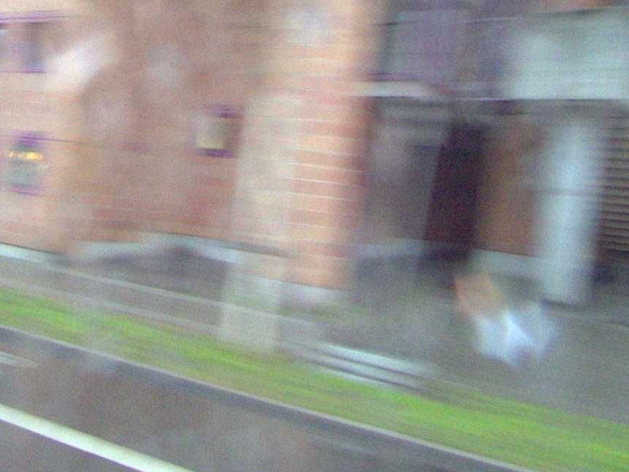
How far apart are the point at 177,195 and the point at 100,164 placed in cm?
256

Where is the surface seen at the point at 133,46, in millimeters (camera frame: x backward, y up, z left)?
(-12616, 3293, 3261)

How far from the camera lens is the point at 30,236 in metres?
11.6

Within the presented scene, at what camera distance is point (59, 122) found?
11.4 m

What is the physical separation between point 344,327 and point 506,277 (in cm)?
823

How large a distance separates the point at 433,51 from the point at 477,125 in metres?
10.8

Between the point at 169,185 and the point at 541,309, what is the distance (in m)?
7.07

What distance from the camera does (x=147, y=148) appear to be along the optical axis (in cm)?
1339

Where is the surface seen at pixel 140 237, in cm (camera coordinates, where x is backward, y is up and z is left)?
(-1362, -4, 334)

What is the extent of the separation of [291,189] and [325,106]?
1.17 meters

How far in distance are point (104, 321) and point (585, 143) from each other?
9422 mm

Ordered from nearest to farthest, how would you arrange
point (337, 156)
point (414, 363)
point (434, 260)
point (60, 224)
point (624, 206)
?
point (414, 363), point (337, 156), point (60, 224), point (624, 206), point (434, 260)

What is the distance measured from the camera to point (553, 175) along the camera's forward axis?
16806 mm

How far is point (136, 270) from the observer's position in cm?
1213

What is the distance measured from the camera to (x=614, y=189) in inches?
654

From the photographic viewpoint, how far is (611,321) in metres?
13.0

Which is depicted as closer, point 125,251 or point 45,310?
point 45,310

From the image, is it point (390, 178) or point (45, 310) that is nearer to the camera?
point (45, 310)

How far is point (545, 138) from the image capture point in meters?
16.9

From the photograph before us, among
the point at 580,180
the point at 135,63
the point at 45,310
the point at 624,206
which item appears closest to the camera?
the point at 45,310

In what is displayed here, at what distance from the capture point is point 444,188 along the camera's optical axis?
20.1 meters

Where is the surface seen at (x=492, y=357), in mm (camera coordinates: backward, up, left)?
(-9016, -1340, -1997)

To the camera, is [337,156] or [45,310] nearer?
[45,310]
